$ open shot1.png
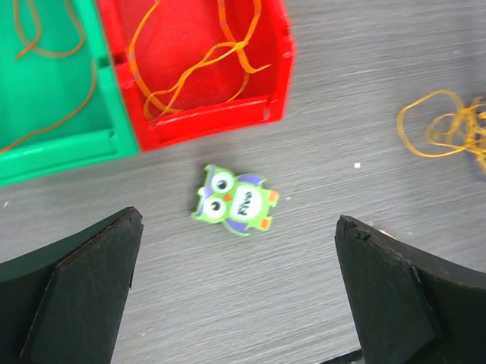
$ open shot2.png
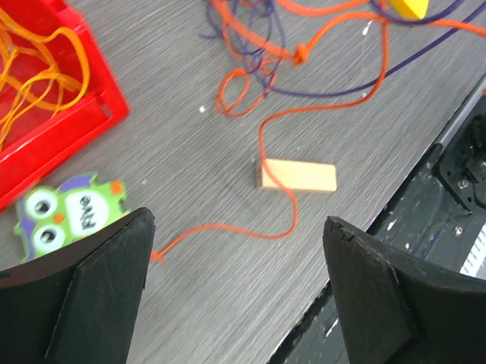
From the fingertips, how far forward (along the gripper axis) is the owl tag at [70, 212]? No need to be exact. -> 4 cm
